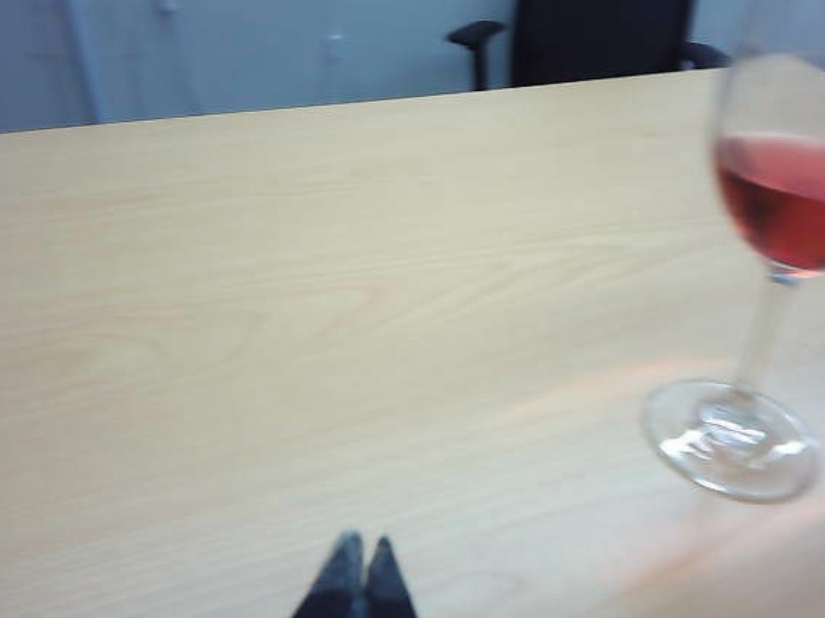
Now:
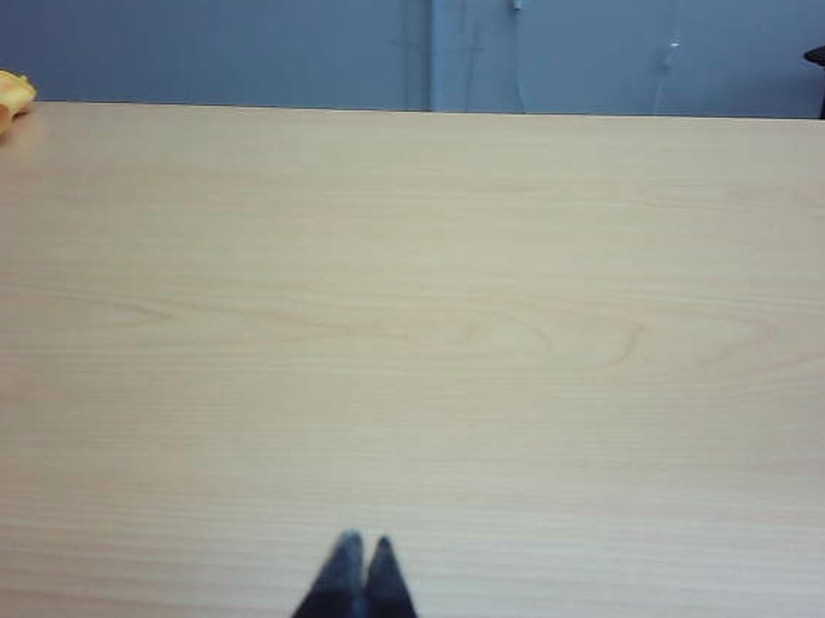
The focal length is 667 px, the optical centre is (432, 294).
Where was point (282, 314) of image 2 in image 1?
out of view
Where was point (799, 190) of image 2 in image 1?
[411, 161]
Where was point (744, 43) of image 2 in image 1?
[397, 30]
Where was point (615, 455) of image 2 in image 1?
[224, 446]
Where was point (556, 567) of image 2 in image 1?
[154, 576]
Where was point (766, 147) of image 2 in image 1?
[386, 126]
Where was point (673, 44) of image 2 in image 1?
[335, 36]
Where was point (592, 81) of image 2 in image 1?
[266, 78]
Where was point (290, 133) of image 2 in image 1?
out of view
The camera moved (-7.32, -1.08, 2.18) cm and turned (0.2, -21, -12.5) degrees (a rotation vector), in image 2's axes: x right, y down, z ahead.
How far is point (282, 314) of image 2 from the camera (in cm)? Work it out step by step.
Match in image 1: out of view, so can't triangulate
Depth by eye ≈ 38.5 cm
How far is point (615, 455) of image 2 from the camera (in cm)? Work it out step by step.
Match in image 1: (224, 446)
Lens distortion: small
Corrected for the turn = (224, 446) rotated by (-0.2, 21, 12.5) degrees = (446, 420)
Disparity in x = 446 - 615 = -169 px
Pixels from centre = 446 - 432 = 14 px
Depth = (focal length × move right - pixels from centre × move ahead) / disparity = (667 × (-7.32) - 14 × 2.18) / (-169) = (-4882.44 - 30.52) / (-169) = -4912.96 / (-169) = 29.1 cm
